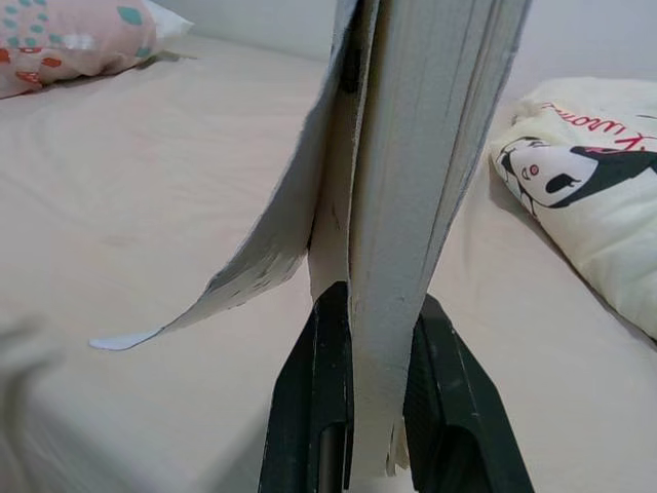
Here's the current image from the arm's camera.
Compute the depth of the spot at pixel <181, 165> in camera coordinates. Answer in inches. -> 18.9 inches.
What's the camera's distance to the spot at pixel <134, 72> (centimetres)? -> The depth is 78.4 centimetres.
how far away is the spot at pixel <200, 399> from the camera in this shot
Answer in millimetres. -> I'd estimate 238 millimetres.
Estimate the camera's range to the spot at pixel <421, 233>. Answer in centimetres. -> 7.0 centimetres, roughly.
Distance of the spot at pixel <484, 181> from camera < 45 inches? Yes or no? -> Yes
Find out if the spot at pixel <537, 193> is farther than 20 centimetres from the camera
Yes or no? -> Yes
